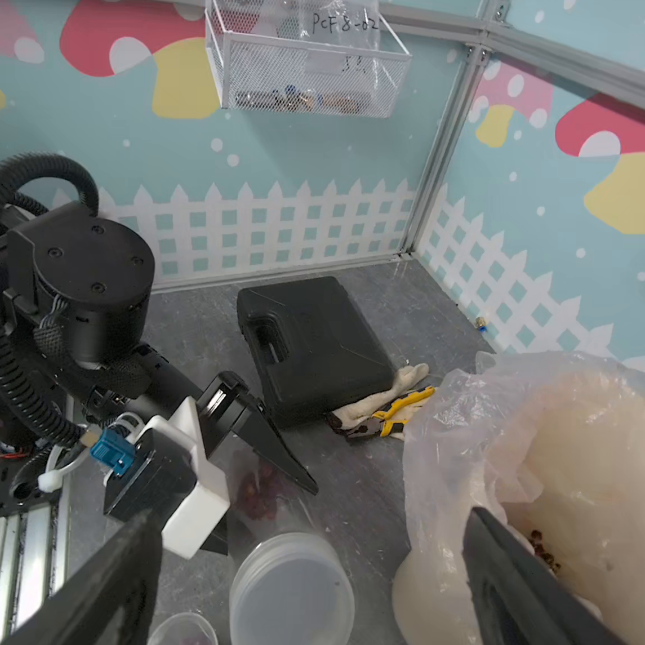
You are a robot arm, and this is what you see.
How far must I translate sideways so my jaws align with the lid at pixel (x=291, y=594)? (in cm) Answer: 1.1 to the left
